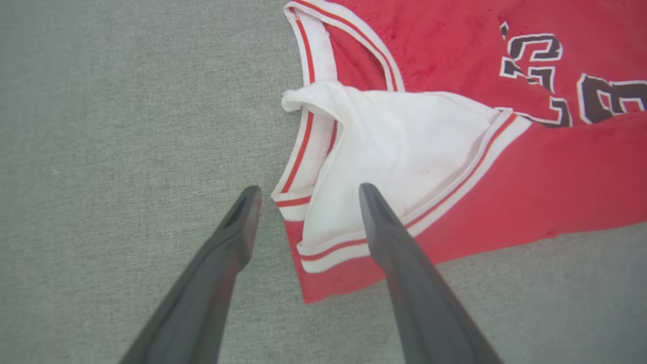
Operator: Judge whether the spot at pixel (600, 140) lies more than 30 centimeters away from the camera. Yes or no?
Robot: No
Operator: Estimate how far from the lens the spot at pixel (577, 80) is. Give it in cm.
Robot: 18.2 centimeters
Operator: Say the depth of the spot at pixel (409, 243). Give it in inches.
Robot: 3.0 inches
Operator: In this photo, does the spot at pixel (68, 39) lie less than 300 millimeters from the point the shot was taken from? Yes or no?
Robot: Yes
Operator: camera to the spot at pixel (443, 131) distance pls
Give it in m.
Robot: 0.151 meters
